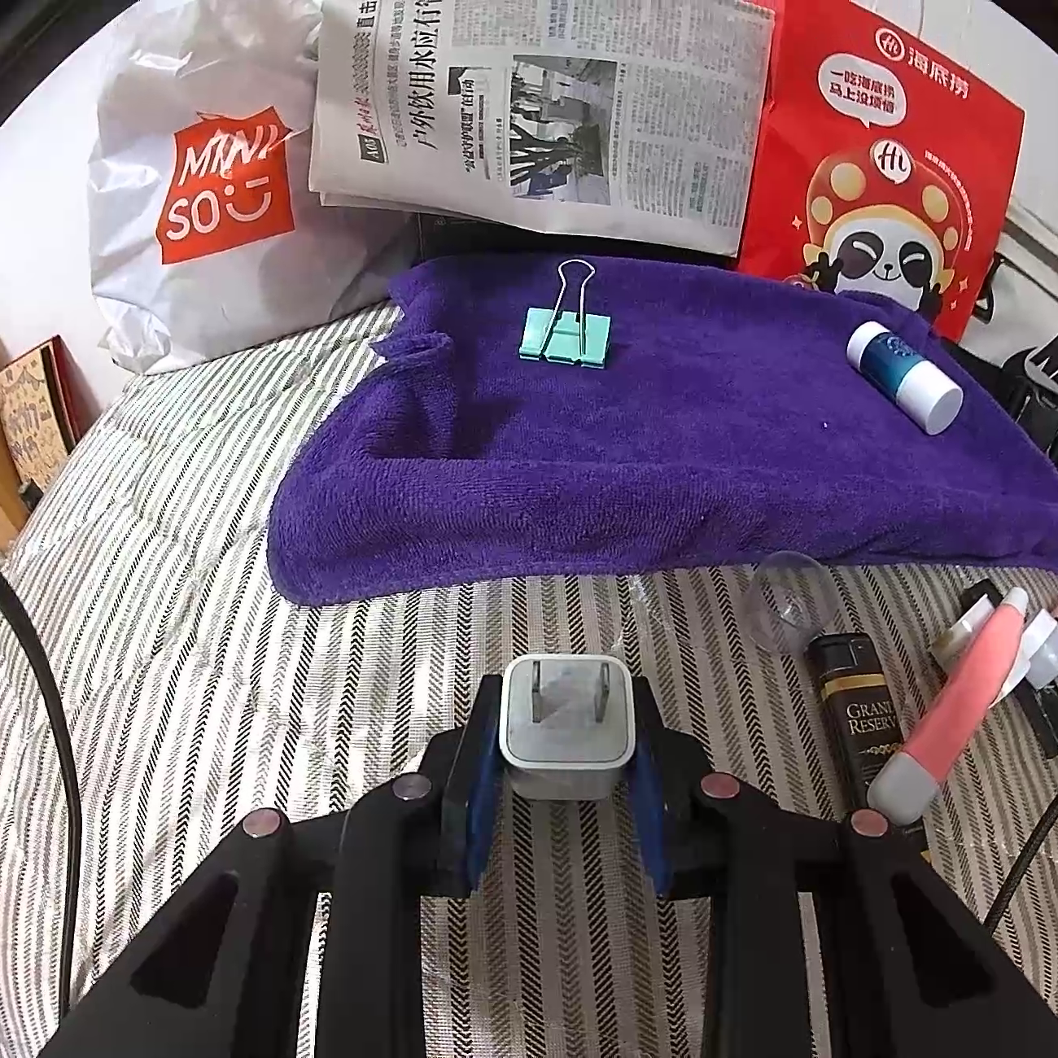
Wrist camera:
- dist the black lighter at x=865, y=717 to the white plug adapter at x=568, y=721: 3.4 inches
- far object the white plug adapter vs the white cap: The white cap
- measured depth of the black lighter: 4.6 inches
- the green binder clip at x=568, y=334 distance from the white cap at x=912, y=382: 7.6 inches
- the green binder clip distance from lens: 8.7 inches
